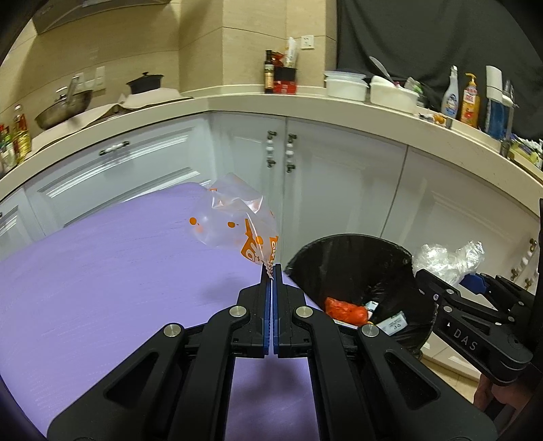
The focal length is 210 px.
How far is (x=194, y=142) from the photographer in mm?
788

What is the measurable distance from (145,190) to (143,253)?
57.4 centimetres

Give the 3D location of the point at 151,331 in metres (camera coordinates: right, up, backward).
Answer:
(-0.122, -0.112, -0.162)

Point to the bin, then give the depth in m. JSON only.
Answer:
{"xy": [346, 261], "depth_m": 0.410}

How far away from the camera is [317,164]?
1.832 feet

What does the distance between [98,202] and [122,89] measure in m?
0.761

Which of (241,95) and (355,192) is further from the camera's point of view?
(241,95)

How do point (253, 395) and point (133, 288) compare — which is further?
point (133, 288)

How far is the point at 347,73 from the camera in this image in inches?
24.01

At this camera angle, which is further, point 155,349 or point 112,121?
point 112,121

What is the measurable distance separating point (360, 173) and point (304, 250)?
0.844 feet

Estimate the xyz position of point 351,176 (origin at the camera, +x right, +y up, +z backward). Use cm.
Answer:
(19.9, 11.0, -50.3)

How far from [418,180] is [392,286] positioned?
9.45 inches

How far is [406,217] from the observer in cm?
43.7

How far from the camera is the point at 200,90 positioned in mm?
911

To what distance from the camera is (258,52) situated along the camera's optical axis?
835 millimetres

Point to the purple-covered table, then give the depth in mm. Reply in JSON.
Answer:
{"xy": [102, 271], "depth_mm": 215}

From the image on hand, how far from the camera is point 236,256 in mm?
257

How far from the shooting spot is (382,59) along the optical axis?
0.677 meters
